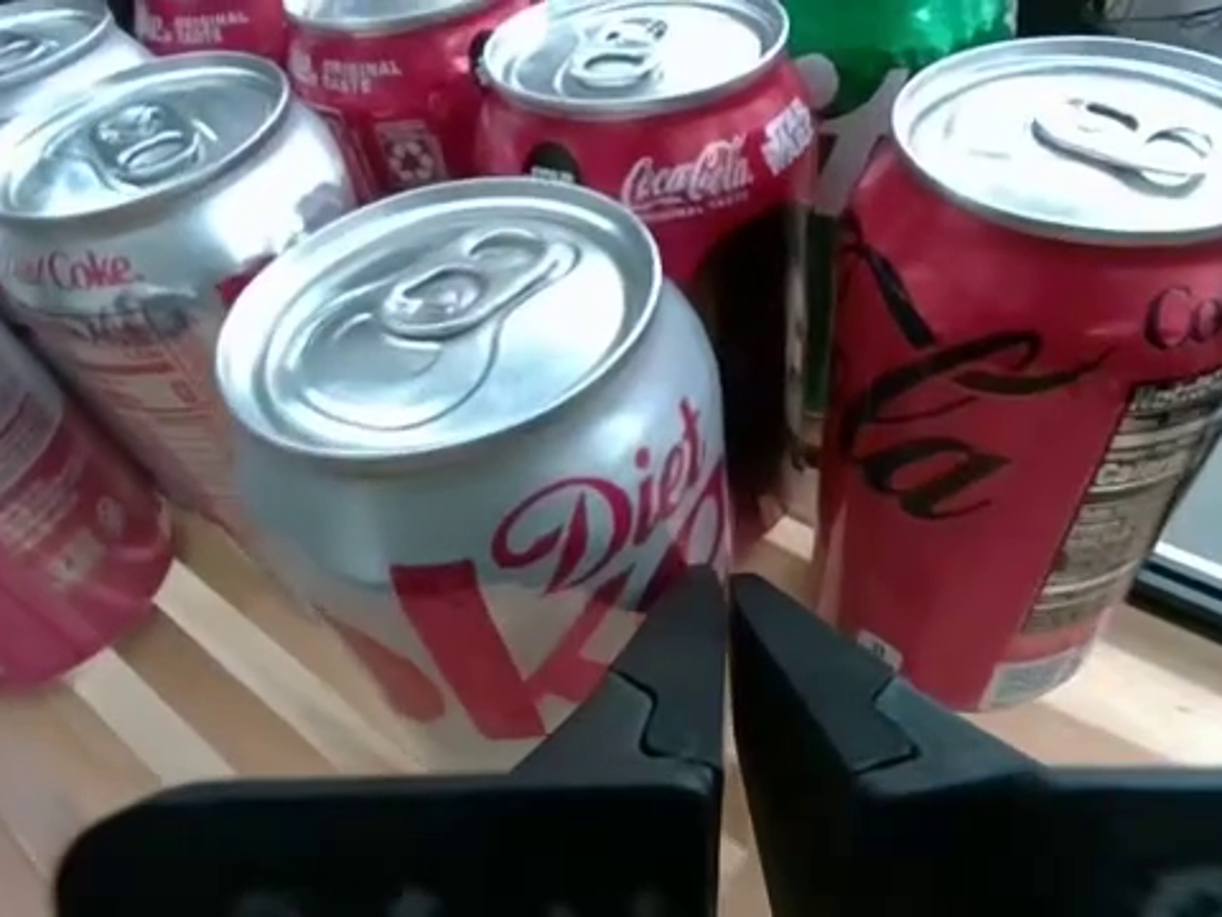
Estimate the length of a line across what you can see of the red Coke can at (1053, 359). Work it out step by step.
True size ≈ 6.3 cm
Endpoints: (835, 229), (1211, 453)
Size in the image = √((1211 − 835)² + (453 − 229)²) = 438 px
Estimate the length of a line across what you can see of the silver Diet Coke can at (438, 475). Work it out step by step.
True size ≈ 6.2 cm
Endpoints: (299, 592), (668, 283)
Size in the image = √((668 − 299)² + (592 − 283)²) = 481 px
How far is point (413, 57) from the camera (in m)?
0.166
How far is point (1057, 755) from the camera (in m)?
0.339
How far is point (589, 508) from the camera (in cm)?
9.9
